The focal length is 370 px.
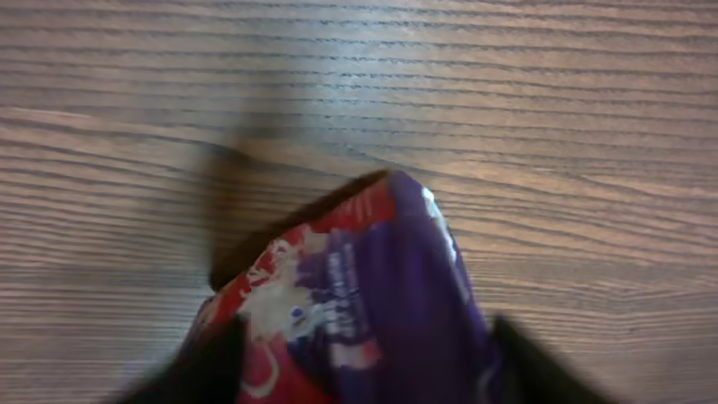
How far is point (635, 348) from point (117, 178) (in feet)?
1.137

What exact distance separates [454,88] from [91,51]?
0.169 metres

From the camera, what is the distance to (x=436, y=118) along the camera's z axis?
0.630ft

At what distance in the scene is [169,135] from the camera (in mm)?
170

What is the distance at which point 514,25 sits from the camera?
0.188m

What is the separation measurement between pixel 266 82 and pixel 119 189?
0.283 feet

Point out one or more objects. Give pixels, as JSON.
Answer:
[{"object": "pouch", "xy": [370, 269]}]

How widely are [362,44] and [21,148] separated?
16.2 centimetres

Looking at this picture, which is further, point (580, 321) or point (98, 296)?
point (580, 321)

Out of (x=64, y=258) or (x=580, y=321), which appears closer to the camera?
(x=64, y=258)

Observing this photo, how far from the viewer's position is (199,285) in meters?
0.190

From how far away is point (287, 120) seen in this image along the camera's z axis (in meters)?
0.178

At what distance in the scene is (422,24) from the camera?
17.9 centimetres

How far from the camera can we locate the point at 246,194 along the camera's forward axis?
183 mm

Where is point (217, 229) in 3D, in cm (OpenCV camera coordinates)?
(-7.3, 1.4, 18.5)

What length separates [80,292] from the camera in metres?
0.180

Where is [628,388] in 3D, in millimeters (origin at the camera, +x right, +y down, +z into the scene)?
(201, 139, 269)

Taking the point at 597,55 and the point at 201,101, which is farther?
the point at 597,55
